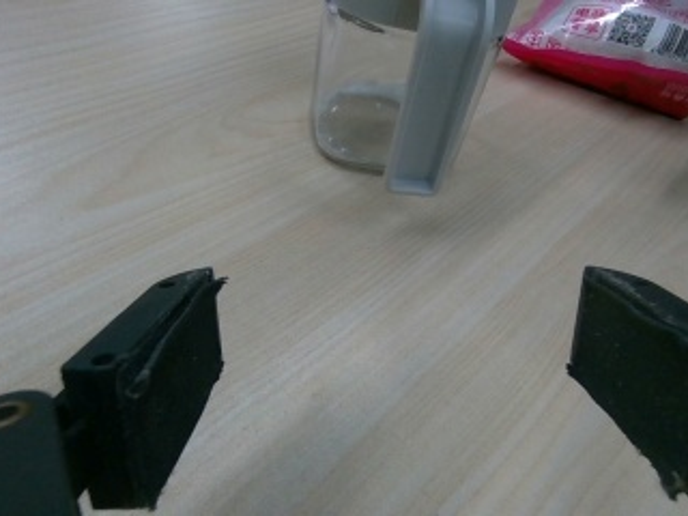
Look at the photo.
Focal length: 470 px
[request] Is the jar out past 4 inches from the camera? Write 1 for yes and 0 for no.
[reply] 1
